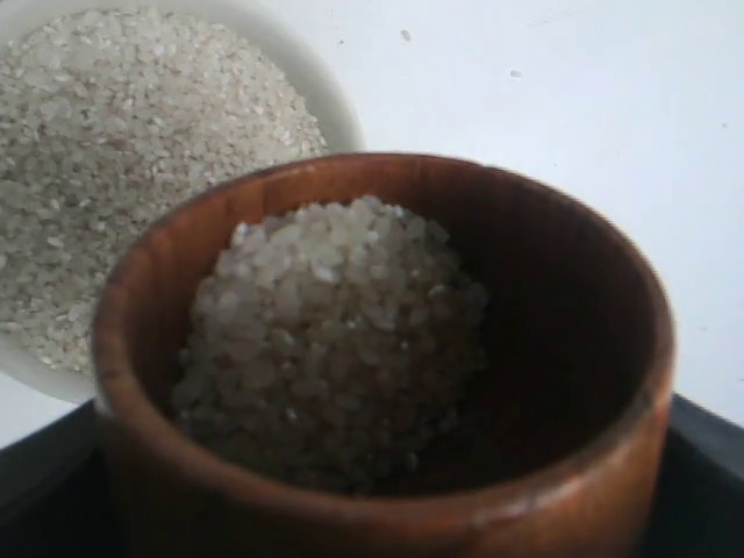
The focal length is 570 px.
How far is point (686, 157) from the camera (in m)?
0.276
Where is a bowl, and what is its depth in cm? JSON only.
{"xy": [564, 285], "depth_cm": 10.0}
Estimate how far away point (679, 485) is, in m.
0.077
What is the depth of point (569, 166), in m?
0.259
